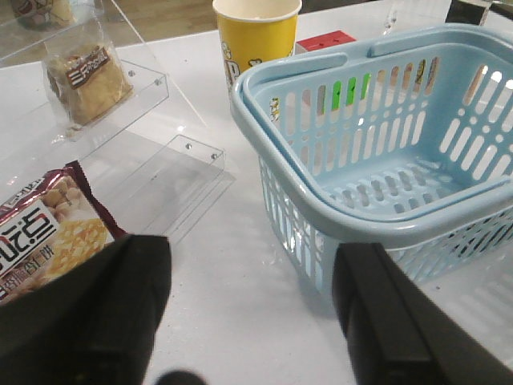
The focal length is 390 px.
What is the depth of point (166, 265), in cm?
11.0
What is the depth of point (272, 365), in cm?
36.3
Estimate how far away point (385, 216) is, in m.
0.248
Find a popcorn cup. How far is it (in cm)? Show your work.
Pixel: (257, 28)
Endpoints: (221, 45), (293, 45)
Size in the image = 293 - 221 = 72 px
Real size ≈ 9.9 cm
Distance = focal length * real size / size in the image = 390 * 9.9 / 72 = 53.6 cm
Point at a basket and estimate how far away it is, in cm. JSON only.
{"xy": [380, 136], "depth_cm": 51.2}
